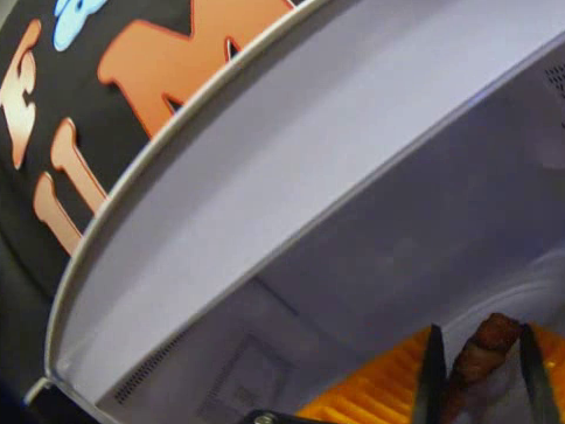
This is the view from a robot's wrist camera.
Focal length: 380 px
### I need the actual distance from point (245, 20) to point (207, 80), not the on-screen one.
11.0 centimeters or so.

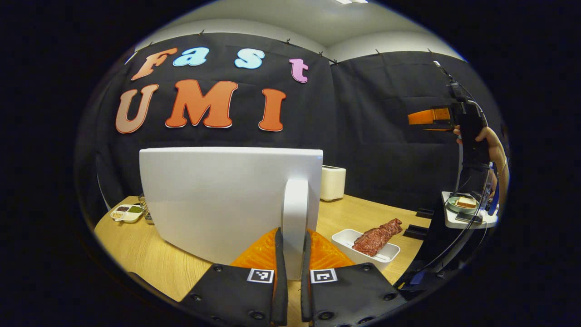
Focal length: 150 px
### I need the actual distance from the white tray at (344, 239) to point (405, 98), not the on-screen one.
106.7 centimeters or so.

